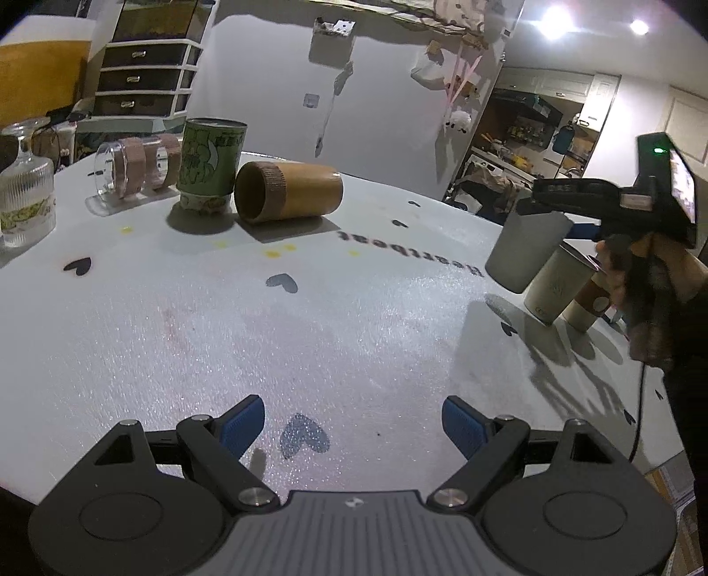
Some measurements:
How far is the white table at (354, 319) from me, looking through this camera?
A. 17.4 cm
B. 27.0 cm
B.
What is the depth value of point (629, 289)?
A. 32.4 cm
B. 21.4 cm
B.
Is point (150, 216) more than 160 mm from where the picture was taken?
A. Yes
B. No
A.
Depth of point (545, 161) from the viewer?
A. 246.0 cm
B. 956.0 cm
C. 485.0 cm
A.
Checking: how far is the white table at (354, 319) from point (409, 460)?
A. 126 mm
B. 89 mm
A.
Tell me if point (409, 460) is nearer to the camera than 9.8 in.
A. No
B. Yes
B.
